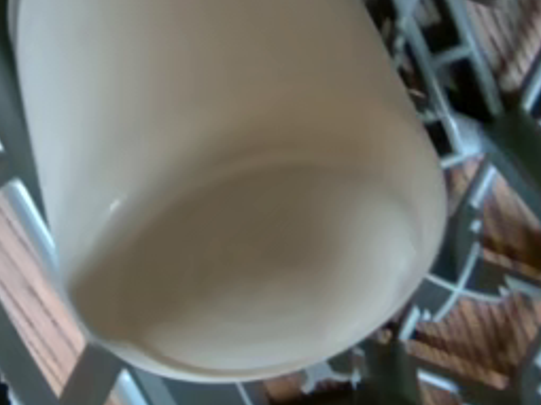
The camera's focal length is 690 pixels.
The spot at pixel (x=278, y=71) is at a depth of 99 mm.
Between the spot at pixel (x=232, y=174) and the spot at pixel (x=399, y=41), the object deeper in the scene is the spot at pixel (x=399, y=41).
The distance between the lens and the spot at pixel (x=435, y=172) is 109 mm.
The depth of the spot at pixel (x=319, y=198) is 99 mm.
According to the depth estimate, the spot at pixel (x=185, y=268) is 101 mm from the camera.
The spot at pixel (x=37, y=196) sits 151 mm from the camera.
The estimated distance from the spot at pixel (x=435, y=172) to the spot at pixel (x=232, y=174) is 33 mm.
